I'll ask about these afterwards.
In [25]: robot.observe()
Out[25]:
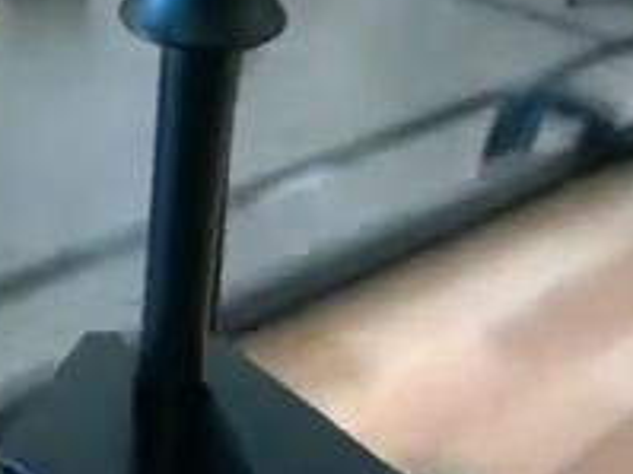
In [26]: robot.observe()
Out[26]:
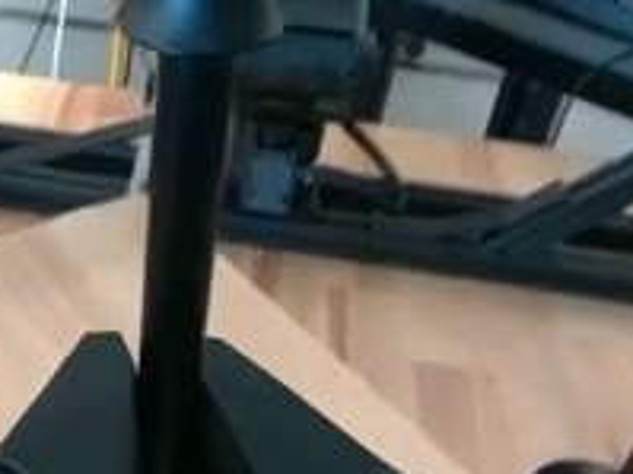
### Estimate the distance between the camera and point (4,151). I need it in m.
0.66

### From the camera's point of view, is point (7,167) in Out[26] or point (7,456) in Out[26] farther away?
point (7,167) in Out[26]

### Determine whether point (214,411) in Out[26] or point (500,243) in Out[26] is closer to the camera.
point (214,411) in Out[26]

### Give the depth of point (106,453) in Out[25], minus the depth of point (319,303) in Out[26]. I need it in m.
-0.53

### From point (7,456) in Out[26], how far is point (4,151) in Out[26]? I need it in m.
0.61

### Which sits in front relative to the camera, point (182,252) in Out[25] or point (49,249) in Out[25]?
point (182,252) in Out[25]

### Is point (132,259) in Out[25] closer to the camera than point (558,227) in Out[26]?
No

